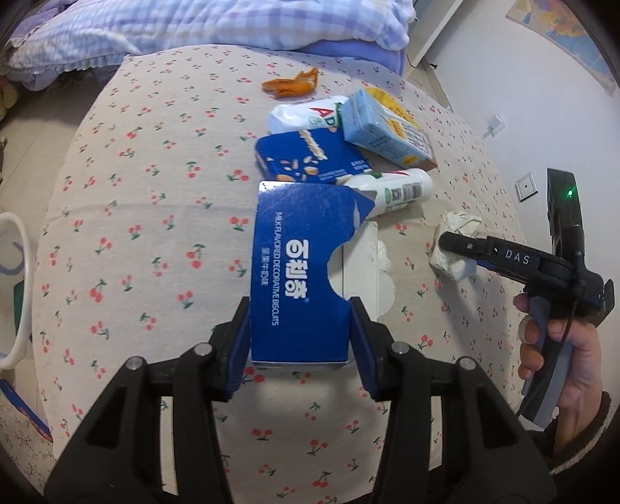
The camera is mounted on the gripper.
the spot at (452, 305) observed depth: 20.9 centimeters
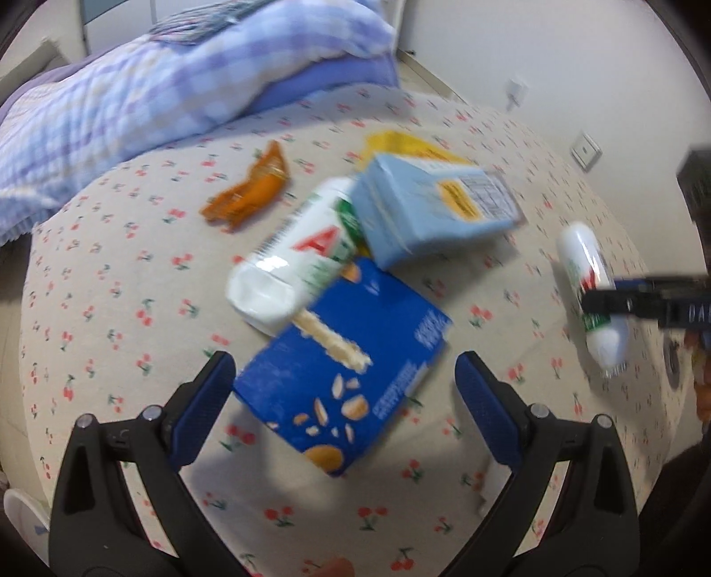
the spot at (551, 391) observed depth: 13.1 centimeters
